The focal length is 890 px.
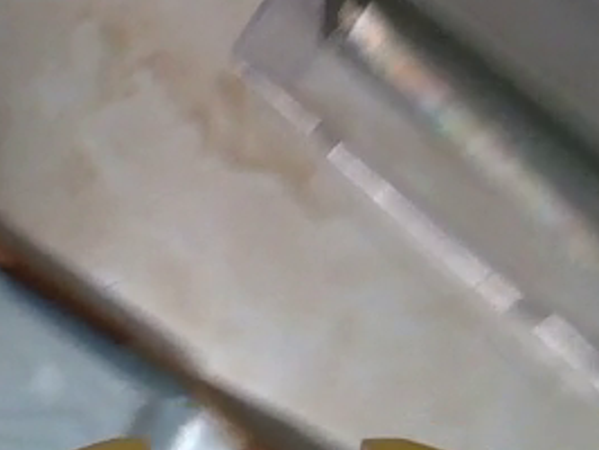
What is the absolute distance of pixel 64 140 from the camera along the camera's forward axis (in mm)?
242

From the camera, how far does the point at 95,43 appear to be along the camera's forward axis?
0.773 ft

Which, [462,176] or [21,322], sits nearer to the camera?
[462,176]

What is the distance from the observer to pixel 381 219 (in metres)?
0.220

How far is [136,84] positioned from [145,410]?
0.085 meters

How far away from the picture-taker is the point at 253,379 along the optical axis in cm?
23.5

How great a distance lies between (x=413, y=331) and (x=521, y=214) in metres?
0.039

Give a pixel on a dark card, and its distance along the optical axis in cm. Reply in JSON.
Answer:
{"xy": [498, 115], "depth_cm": 20.9}

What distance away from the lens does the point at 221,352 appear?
0.776 ft

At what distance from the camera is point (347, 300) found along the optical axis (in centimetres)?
22.5

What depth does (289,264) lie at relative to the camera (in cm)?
22.8

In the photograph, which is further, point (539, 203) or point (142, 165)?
point (142, 165)

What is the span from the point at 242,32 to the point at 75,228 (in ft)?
0.237

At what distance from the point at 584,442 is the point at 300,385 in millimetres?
69

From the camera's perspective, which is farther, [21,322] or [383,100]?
[21,322]

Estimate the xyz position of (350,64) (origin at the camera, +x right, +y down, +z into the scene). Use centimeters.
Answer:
(1.2, -4.0, 21.7)

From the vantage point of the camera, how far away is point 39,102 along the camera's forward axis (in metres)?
0.243

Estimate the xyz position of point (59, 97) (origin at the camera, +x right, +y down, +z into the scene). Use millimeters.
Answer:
(-67, -35, 241)
